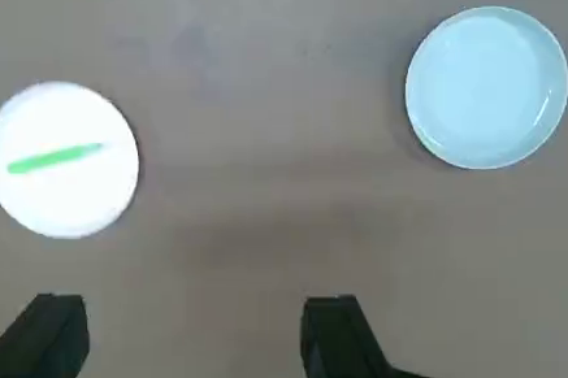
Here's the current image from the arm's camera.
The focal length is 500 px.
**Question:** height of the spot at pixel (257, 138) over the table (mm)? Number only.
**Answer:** 0

